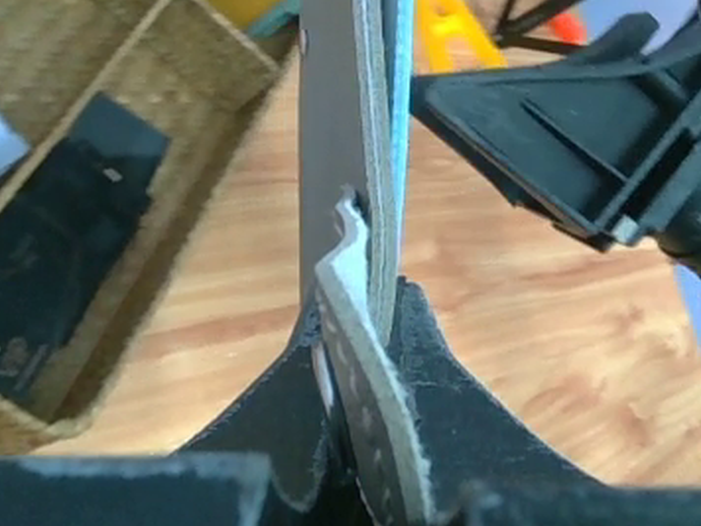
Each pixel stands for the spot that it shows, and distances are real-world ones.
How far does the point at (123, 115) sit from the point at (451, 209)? 27.7 cm
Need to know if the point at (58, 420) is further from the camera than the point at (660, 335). no
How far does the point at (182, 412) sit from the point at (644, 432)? 44.9 cm
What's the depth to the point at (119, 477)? 3.5 cm
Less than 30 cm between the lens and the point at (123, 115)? no
